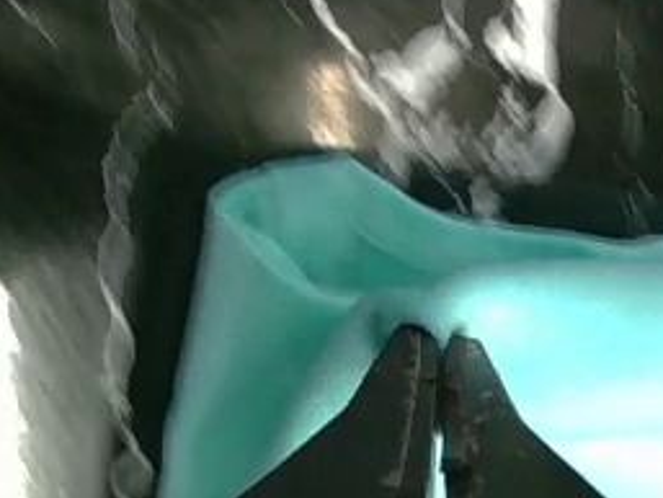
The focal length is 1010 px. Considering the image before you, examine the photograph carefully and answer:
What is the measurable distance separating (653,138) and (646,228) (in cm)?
2.4

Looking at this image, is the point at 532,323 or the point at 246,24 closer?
the point at 532,323

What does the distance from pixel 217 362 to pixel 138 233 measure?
0.03 m

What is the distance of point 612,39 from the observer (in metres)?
0.23

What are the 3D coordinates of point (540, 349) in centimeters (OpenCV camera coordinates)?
(3.2, 1.6, 15.3)

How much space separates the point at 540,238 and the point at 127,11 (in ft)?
0.34

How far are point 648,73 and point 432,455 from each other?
172 millimetres

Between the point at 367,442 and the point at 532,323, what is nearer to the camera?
the point at 367,442

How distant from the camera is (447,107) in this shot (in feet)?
0.70

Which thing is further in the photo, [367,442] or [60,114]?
[60,114]

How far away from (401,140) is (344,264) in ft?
0.10

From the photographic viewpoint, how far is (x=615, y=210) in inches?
9.82

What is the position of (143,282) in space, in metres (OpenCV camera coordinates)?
(-0.034, 0.006, 0.190)

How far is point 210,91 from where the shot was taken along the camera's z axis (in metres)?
0.18

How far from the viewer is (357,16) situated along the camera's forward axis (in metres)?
0.20

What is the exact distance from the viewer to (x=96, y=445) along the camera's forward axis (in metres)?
0.19

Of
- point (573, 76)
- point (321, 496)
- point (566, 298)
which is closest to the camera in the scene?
point (321, 496)

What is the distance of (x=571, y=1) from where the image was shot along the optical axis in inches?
8.75

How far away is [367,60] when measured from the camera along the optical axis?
0.20 meters

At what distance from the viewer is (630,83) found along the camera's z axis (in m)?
0.24

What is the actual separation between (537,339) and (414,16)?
0.264ft

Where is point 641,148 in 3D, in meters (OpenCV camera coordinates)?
(0.079, -0.025, 0.248)

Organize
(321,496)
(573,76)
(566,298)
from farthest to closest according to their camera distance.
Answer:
(573,76) → (566,298) → (321,496)
